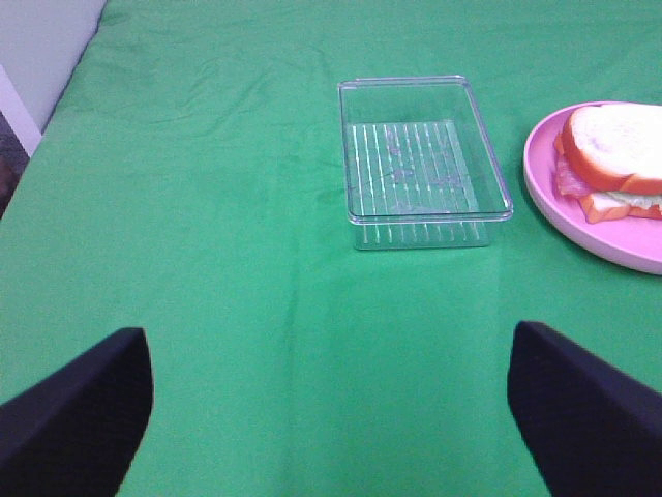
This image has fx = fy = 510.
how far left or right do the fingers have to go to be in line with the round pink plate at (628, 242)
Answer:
263 millimetres to the right
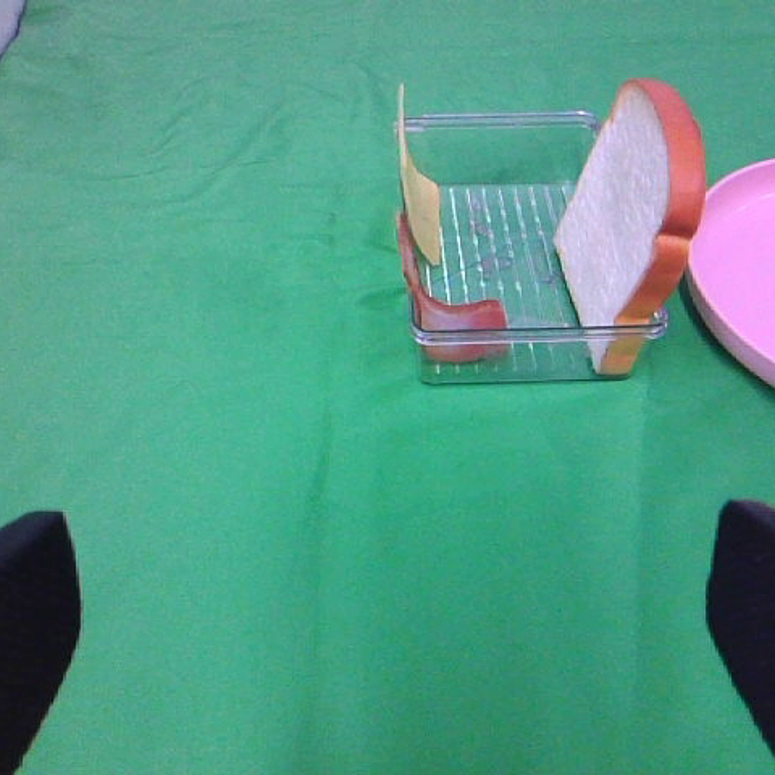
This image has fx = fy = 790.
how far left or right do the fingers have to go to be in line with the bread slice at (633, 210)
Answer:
125 millimetres to the right
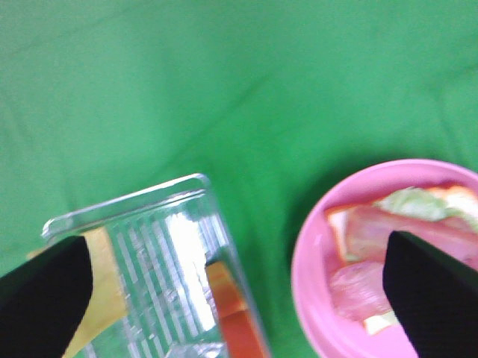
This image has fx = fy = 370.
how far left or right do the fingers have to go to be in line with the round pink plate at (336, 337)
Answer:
87 millimetres to the right
